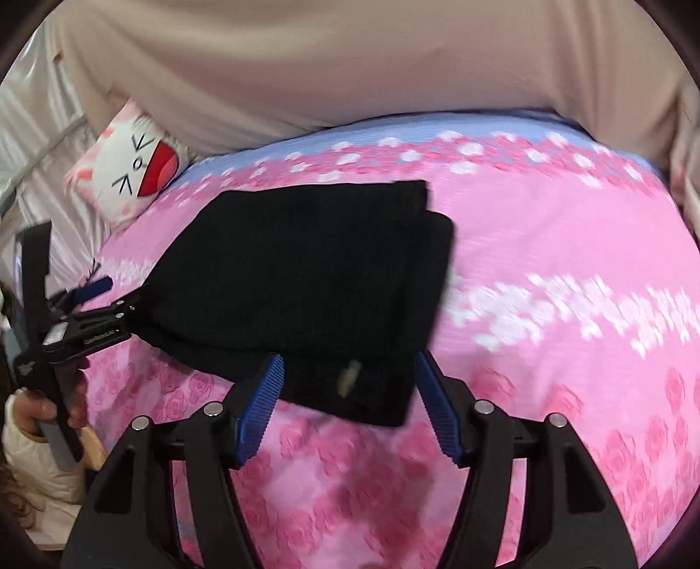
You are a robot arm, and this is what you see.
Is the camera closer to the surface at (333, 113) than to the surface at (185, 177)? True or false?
True
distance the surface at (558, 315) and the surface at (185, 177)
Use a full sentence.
The surface at (558, 315) and the surface at (185, 177) are 35.7 in apart.
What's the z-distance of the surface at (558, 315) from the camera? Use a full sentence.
From the lens, the surface at (558, 315) is about 6.1 in away.
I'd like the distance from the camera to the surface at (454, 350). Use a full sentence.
The distance from the camera to the surface at (454, 350) comes out to 6.6 in.
